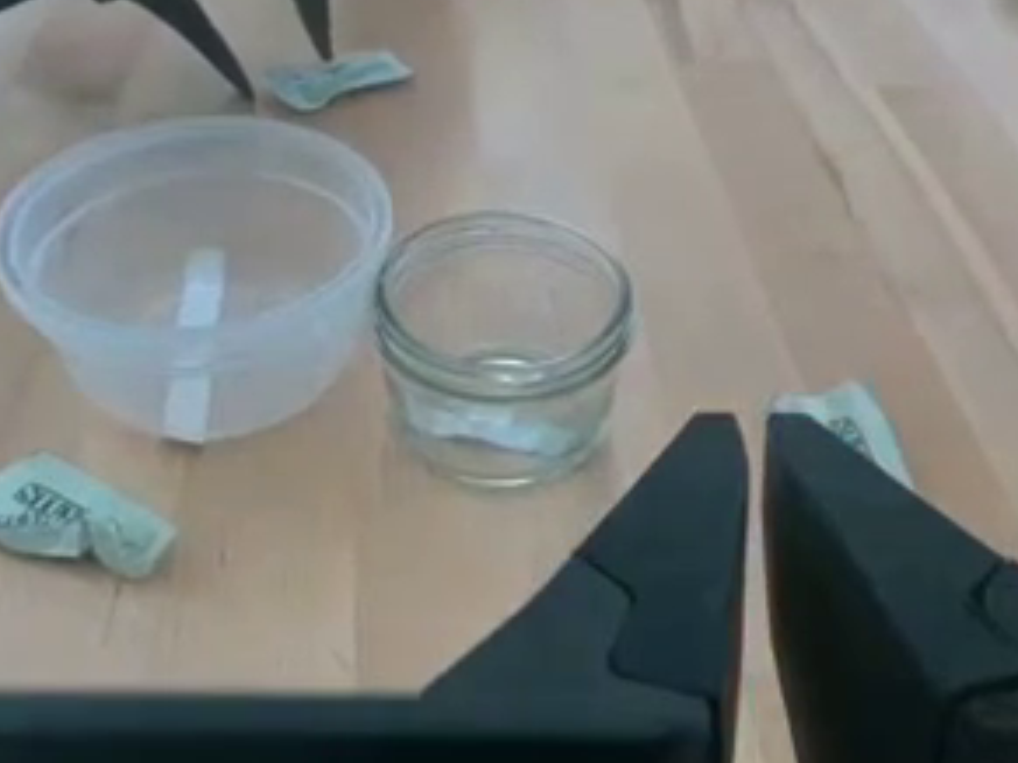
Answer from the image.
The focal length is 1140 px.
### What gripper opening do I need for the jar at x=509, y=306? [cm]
Maybe 6.3 cm.

